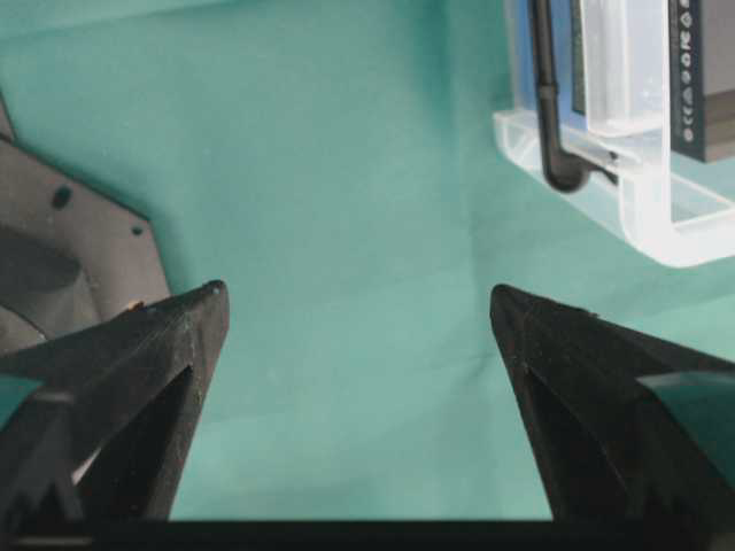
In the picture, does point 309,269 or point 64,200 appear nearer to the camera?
point 64,200

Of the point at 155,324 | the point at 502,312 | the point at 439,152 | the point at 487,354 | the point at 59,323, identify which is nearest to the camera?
the point at 155,324

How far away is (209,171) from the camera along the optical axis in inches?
16.05

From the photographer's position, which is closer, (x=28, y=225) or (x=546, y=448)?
(x=546, y=448)

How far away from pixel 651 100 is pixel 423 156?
17.4 centimetres

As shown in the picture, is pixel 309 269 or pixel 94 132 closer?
pixel 94 132

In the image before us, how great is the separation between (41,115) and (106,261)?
0.083 metres

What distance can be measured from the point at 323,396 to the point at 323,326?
0.165ft

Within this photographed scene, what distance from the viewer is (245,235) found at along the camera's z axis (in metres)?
0.425

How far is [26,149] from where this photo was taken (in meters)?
0.384

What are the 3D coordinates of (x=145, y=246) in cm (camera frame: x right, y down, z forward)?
(-11.7, -1.4, 40.6)

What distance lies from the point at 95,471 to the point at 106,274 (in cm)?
29.0

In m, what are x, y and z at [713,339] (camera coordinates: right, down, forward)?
(0.256, 0.049, 0.519)

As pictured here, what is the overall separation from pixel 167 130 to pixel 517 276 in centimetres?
23.3

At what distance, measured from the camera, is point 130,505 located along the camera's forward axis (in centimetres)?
12.4

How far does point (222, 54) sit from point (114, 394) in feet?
1.023

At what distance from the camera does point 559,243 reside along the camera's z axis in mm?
467

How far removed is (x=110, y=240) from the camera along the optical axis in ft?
1.305

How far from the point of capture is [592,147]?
1.112ft

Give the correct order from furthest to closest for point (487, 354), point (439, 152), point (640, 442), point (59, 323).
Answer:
1. point (487, 354)
2. point (439, 152)
3. point (59, 323)
4. point (640, 442)

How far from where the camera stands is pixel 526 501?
541 mm

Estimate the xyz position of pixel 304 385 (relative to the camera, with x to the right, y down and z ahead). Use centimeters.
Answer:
(-3.2, 7.4, 46.9)

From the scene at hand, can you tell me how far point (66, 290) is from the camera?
0.397 metres
